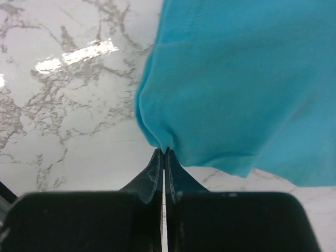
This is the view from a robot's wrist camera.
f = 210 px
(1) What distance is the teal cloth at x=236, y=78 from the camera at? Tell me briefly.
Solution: The teal cloth at x=236, y=78 sits 5.4 inches from the camera.
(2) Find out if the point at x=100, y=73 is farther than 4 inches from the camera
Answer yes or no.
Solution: yes
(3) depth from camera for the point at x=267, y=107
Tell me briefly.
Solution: The point at x=267, y=107 is at a depth of 5.9 inches.
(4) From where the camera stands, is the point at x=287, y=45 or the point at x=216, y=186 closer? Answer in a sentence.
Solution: Between the point at x=287, y=45 and the point at x=216, y=186, the lens is nearest to the point at x=287, y=45.
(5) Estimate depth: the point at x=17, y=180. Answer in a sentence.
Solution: The range from the camera to the point at x=17, y=180 is 6.9 inches.
